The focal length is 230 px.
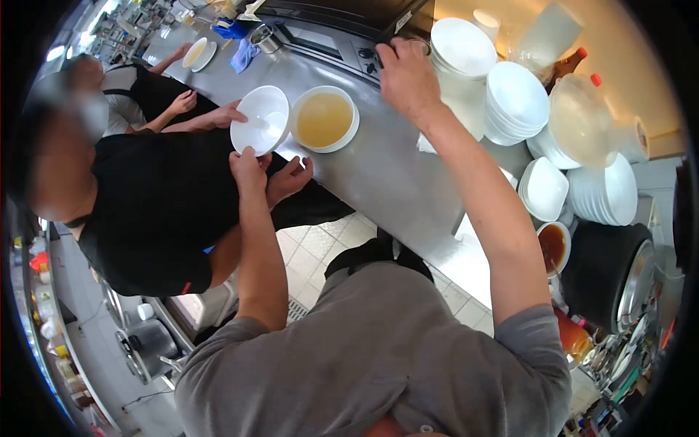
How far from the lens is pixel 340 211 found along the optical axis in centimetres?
136.2

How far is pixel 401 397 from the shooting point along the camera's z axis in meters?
0.143

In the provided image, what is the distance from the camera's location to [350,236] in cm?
162.4

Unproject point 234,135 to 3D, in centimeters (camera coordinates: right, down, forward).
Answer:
(-29.2, -20.4, 48.1)

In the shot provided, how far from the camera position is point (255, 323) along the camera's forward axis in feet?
0.887

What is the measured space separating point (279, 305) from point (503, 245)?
0.387 metres

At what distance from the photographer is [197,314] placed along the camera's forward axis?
1.178 m

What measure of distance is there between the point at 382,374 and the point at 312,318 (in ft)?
0.410

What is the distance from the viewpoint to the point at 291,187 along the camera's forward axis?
0.536 metres

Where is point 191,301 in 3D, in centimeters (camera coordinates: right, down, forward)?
(-112.8, 59.1, 120.2)

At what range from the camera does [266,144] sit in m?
0.513

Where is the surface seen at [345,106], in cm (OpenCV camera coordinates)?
(-1.6, -29.0, 53.6)

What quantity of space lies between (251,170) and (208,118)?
22.6 centimetres

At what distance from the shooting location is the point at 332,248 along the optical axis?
5.475 feet

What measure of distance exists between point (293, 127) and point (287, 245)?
1.289 m

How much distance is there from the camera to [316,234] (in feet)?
5.531
